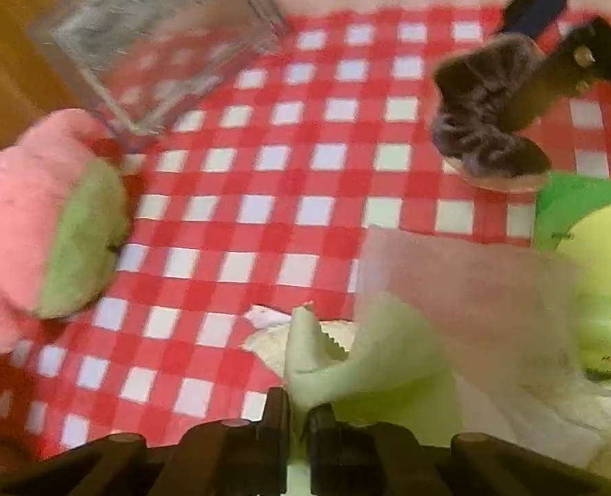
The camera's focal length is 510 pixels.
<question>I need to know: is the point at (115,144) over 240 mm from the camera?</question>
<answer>Yes.</answer>
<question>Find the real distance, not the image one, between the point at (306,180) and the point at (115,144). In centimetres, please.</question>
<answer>Approximately 24.9 cm.</answer>
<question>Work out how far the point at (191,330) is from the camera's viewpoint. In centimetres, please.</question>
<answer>Approximately 38.6 cm.</answer>
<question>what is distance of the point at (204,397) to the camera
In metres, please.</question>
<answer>Approximately 0.353 m.</answer>
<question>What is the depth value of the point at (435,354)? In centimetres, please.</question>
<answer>Approximately 14.8 cm.</answer>
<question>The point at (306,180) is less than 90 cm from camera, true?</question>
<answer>Yes.</answer>
